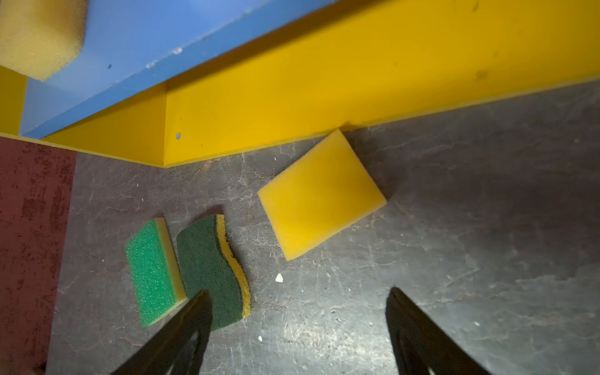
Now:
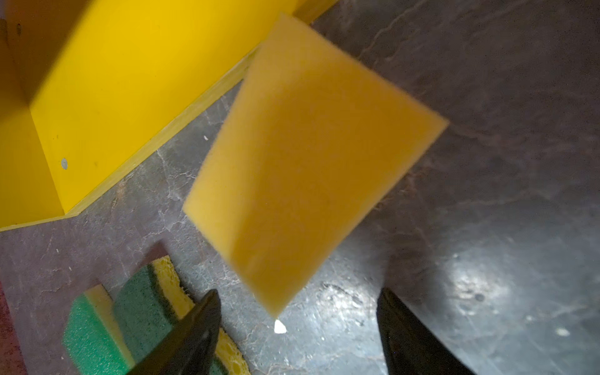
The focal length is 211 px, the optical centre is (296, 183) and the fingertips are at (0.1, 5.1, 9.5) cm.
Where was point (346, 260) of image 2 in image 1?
[329, 250]
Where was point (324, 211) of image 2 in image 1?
[329, 218]
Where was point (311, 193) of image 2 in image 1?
[325, 208]
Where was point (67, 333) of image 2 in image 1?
[131, 240]
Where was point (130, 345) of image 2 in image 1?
[184, 258]
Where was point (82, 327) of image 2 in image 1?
[146, 239]
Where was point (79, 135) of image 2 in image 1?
[197, 125]
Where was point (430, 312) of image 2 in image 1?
[363, 290]
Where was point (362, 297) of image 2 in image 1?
[331, 273]
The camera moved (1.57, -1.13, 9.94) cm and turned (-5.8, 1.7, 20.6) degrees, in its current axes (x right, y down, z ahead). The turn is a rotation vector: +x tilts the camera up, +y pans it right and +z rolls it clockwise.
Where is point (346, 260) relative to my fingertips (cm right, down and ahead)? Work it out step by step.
In image 1: (329, 250)
Lens distortion: small
With the camera's turn undone = (329, 250) rotated by (5.8, -1.7, -20.6) degrees = (339, 213)
Parallax in y = 213 - 260 = -47 px
Pixels from centre = 213 - 183 = 30 px
Depth = (focal length · move down - pixels from centre · move ahead) / parallax = (211 · (-1.13) - 30 · 9.94) / (-47) = (-238.43 - 298.2) / (-47) = -536.63 / (-47) = 11.4 cm
Right of the camera ≈ 2.7 cm
Down from the camera ≈ 3.8 cm
From the fingertips = (right, down, depth) - fingertips = (2.7, 3.8, 11.4) - (0.1, 5.1, 9.5) = (2.6, -1.3, 1.9) cm
If I closed now, would that point be between the fingertips? no
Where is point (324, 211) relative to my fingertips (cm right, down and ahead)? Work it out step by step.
In image 1: (329, 218)
Lens distortion: small, but non-square pixels can throw off triangulation
Depth by eye ≈ 7.9 cm
Right of the camera = (x - centre x) · depth / focal length = (324 - 296) · 7.9 / 211 = 1.0 cm
Down from the camera = (y - centre y) · depth / focal length = (211 - 183) · 7.9 / 211 = 1.0 cm
From the fingertips = (right, down, depth) - fingertips = (1.0, 1.0, 7.9) - (0.1, 5.1, 9.5) = (0.9, -4.1, -1.6) cm
If I closed now, would that point be between the fingertips? no
